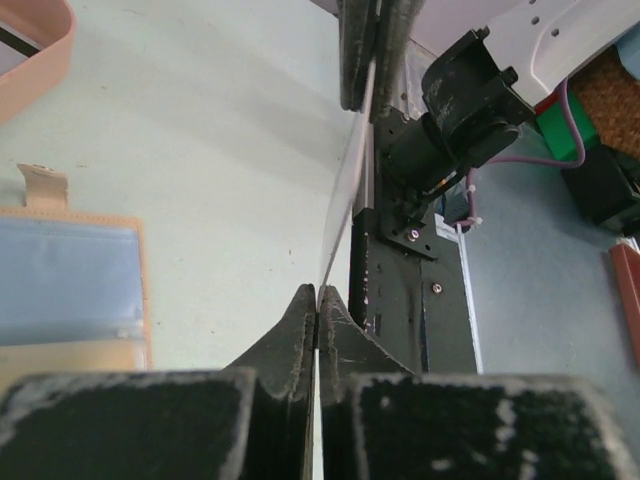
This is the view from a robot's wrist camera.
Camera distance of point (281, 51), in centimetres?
46.1 cm.
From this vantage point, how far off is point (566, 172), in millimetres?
694 mm.
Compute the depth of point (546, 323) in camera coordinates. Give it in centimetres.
47.3 cm.
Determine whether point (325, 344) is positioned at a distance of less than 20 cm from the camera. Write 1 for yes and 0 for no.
1
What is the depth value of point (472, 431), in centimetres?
3.0 cm.
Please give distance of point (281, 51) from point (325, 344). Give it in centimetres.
43.6 cm.
